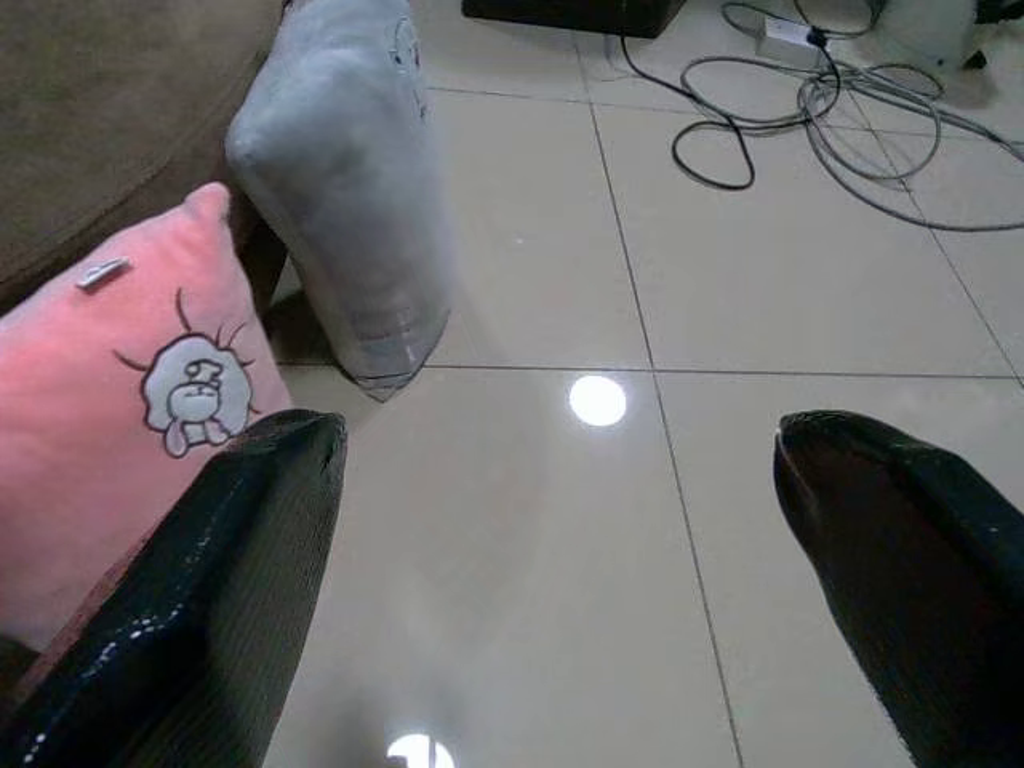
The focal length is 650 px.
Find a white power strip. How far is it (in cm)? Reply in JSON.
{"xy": [784, 44], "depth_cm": 127.2}
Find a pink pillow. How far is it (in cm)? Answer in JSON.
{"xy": [136, 364], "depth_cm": 35.1}
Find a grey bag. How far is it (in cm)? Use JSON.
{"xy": [332, 151], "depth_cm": 46.4}
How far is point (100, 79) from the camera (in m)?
0.41
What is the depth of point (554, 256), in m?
0.91
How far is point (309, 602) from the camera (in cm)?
8.9
